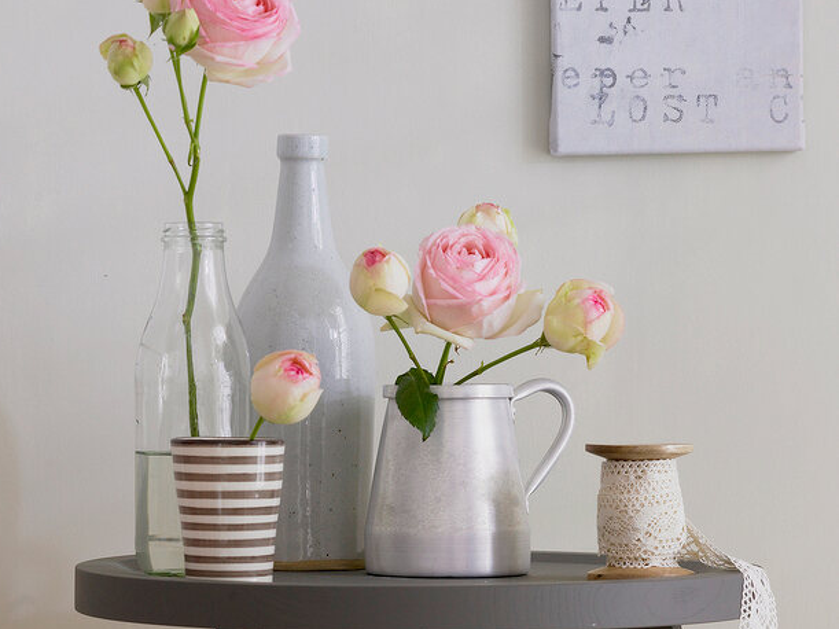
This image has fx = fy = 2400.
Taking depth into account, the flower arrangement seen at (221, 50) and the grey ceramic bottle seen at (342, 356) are 20 centimetres apart.
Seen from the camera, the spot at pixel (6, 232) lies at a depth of 164 centimetres.
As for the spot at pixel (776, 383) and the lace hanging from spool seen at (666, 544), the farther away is the spot at pixel (776, 383).
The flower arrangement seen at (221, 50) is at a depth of 137 centimetres.
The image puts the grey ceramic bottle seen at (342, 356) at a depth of 143 centimetres.
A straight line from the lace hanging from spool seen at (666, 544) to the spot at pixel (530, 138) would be 37 centimetres long.
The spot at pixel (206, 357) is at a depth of 141 centimetres.
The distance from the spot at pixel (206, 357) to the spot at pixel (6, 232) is 28 centimetres.
